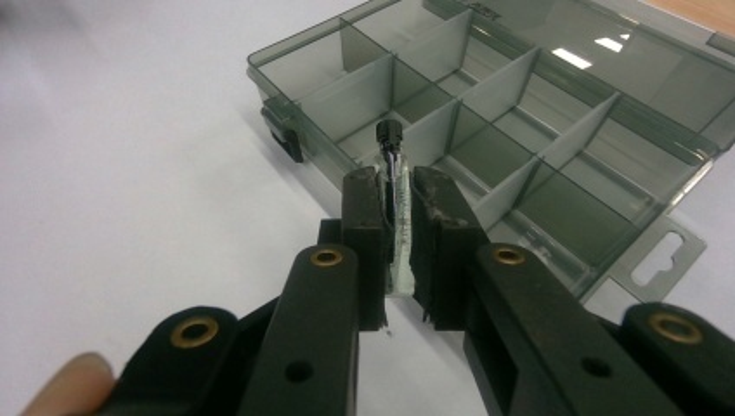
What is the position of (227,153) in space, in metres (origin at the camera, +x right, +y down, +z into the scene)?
(-0.083, -0.032, 0.225)

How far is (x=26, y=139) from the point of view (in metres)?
0.237

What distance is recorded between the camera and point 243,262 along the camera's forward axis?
18.6 centimetres

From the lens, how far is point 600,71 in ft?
0.832

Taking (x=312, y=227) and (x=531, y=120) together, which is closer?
(x=312, y=227)

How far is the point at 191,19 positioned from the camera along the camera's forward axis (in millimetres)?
304

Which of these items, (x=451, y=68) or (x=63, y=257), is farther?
(x=451, y=68)

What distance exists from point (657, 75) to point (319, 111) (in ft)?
0.751

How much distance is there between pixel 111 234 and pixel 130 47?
170 mm

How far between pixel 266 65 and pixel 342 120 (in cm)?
5.2

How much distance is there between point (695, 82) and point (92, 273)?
14.72 inches

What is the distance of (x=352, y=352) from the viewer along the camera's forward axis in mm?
55

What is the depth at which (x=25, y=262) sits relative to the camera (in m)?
0.190

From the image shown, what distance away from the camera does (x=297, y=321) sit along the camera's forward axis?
5.8cm

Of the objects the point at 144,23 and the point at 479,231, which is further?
the point at 144,23

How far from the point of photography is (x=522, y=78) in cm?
21.5

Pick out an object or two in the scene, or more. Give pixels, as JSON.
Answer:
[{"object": "small clear vial", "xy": [390, 156]}]

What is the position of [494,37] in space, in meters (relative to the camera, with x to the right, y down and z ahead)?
(0.076, -0.101, 0.223)
